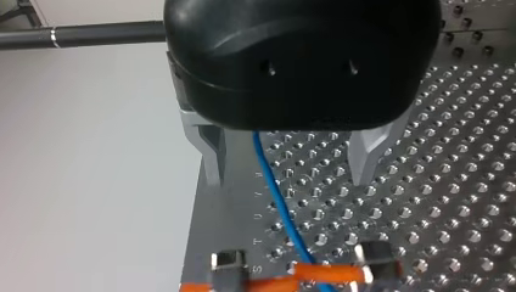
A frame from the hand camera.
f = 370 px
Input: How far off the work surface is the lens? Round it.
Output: 23cm
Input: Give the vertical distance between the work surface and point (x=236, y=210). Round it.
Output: 0cm
